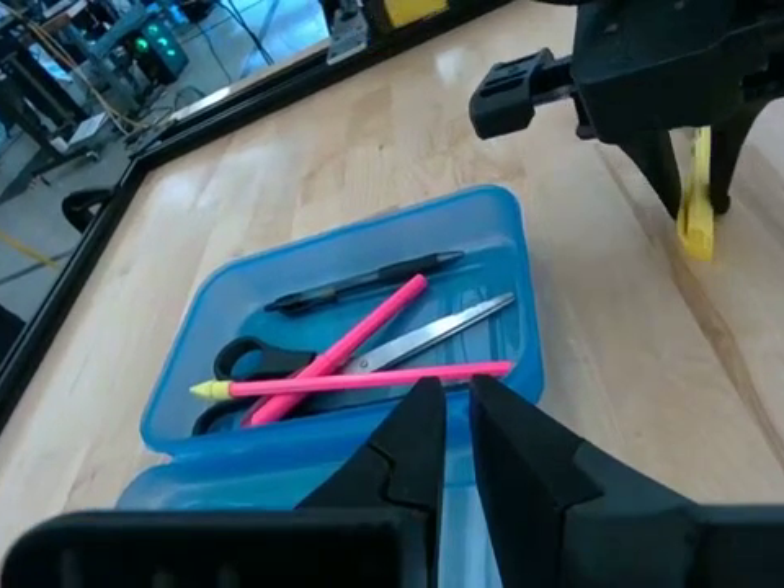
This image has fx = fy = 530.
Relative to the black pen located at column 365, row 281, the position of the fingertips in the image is lower.
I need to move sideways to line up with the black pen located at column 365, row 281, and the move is 3.4 cm to the left.
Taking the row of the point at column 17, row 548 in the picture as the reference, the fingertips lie above it.
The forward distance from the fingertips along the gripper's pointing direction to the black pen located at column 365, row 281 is 22.2 cm.
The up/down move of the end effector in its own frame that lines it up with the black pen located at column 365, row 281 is 4.8 cm down.
